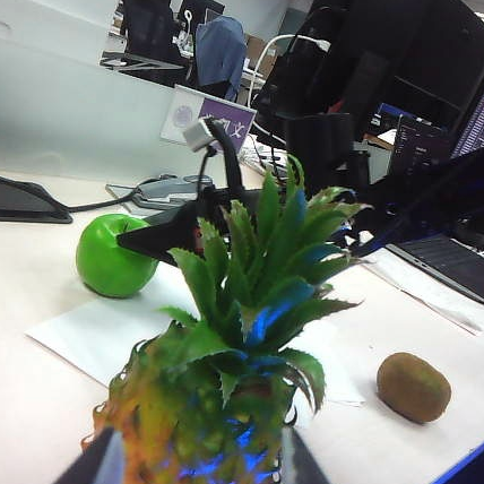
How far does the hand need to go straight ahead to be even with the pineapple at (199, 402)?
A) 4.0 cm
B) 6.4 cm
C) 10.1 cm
C
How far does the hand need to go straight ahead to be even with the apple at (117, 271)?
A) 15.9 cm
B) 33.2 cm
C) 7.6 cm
B
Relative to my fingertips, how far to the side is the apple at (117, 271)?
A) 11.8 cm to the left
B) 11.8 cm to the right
A
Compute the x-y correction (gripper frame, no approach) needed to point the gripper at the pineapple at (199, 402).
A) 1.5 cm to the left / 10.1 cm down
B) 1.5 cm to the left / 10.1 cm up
A
